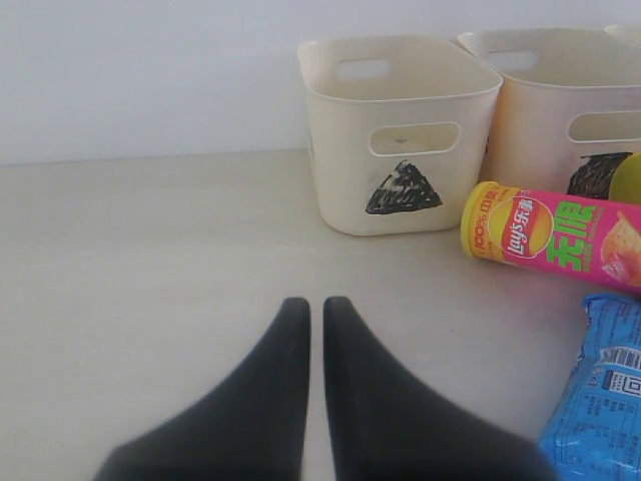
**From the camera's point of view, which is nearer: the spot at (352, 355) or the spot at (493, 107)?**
The closer one is the spot at (352, 355).

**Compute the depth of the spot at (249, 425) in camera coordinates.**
The camera is 0.063 metres from the spot at (249, 425).

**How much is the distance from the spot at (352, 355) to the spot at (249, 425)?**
Looks like 0.028 metres.

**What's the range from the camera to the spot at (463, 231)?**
It's 0.401 metres away.

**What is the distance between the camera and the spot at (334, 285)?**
About 0.429 metres from the camera.

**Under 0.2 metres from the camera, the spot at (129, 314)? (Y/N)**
N

